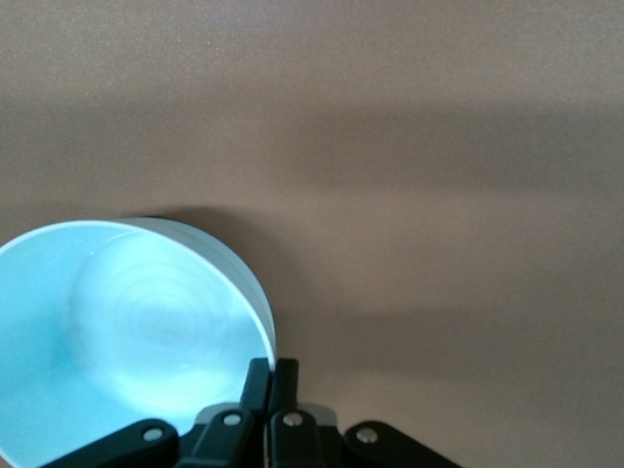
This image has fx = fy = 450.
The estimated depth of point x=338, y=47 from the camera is sixteen centimetres.
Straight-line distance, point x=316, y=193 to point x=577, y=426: sixteen centimetres.
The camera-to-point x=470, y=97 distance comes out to sixteen centimetres.
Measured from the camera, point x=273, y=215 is eighteen centimetres away.
